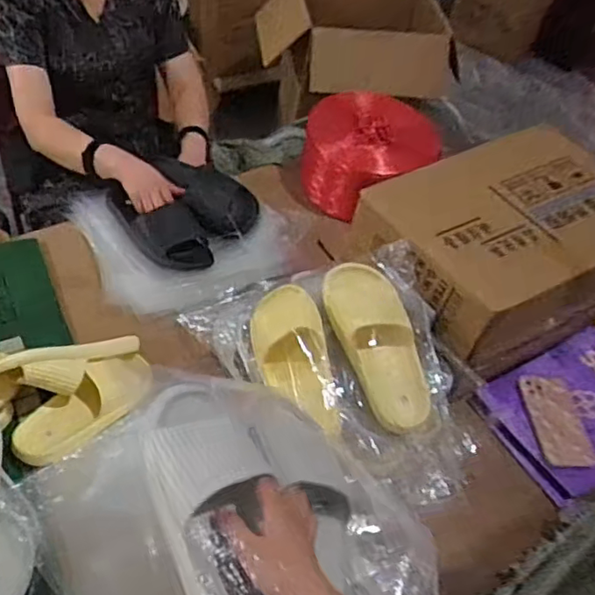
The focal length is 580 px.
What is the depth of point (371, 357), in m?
0.80
